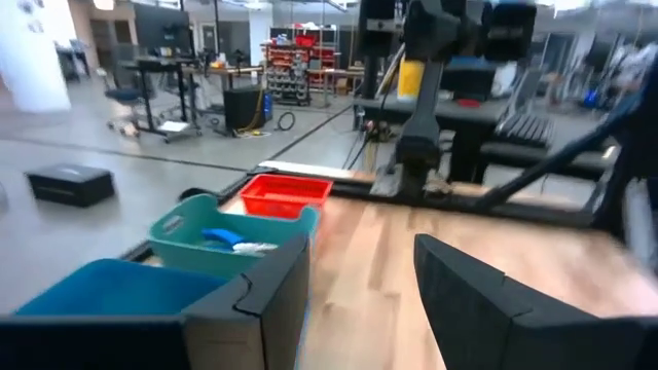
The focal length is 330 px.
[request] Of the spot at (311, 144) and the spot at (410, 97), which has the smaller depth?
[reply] The spot at (410, 97)
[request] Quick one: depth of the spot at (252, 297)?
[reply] About 0.06 m
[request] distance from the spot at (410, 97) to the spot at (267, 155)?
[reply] About 2.61 m
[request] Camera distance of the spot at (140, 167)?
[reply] About 3.20 m
